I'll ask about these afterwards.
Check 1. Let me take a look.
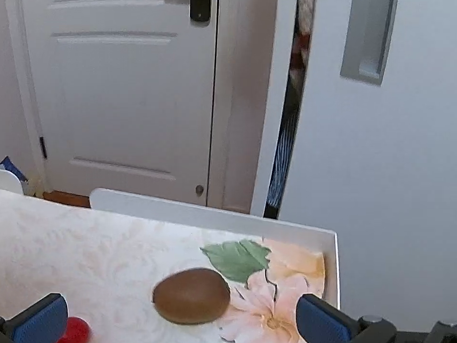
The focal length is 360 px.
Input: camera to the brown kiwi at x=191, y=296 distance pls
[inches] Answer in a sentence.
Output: The brown kiwi at x=191, y=296 appears at a camera distance of 11.5 in.
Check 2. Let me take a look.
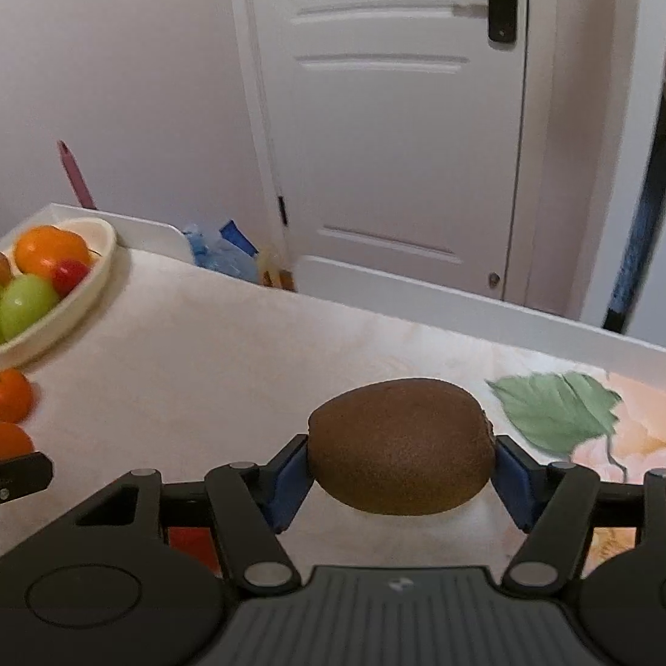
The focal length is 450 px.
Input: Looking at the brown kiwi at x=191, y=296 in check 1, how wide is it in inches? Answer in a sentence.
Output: For the brown kiwi at x=191, y=296 in check 1, the width is 2.7 in.
